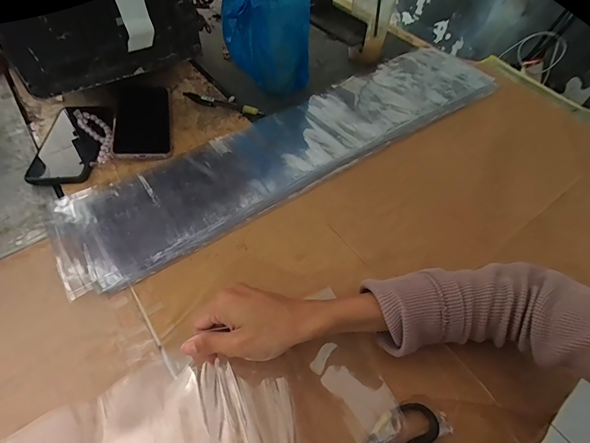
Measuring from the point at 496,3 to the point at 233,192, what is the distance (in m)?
1.04

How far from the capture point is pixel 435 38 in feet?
3.84

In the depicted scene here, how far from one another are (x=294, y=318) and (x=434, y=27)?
4.123 ft

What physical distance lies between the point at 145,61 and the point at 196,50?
2.56 inches

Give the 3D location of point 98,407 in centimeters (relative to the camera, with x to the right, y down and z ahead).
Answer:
(-17.0, 16.1, 28.3)

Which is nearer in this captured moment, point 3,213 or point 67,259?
point 67,259

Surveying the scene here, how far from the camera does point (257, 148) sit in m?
0.48

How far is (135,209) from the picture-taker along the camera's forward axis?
40.8 cm

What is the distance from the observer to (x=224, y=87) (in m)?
0.57

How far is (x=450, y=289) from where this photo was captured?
29.4cm

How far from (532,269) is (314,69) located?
502 millimetres

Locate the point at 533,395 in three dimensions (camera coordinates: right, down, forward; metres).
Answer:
(0.225, 0.164, 0.309)

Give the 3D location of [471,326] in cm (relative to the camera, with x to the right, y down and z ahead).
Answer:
(16.1, 9.6, 29.9)

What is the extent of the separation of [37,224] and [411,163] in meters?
0.52

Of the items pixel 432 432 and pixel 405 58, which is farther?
pixel 405 58

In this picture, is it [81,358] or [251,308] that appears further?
[81,358]

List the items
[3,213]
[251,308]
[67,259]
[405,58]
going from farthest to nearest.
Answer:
[405,58] → [3,213] → [67,259] → [251,308]

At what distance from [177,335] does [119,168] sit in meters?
0.26

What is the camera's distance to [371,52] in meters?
0.60

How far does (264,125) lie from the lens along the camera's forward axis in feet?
1.70

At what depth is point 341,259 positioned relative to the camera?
1.245 ft

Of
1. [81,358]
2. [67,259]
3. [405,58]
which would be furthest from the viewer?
[405,58]

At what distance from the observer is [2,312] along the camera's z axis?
0.33 meters
